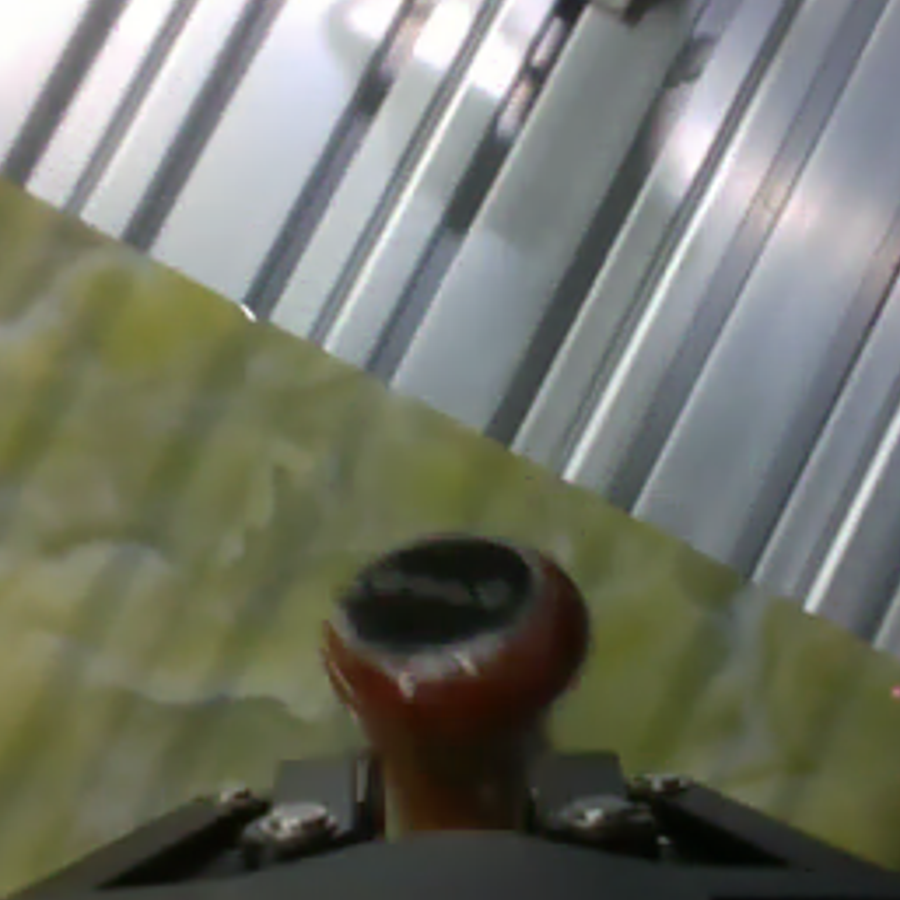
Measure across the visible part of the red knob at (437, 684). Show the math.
Real size: about 3.9 cm
Endpoints: (334, 684), (569, 684)
Size in pixels = 569 - 334 = 235 px
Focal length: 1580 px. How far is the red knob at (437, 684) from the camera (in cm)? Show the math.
Depth = focal length * real size / size in pixels = 1580 * 3.9 / 235 = 26.2 cm
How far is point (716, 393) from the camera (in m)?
0.465
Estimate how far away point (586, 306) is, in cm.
46.5
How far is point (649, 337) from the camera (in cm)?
46.5
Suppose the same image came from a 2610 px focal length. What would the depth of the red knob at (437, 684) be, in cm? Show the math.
Depth = focal length * real size / size in pixels = 2610 * 3.9 / 235 = 43.3 cm
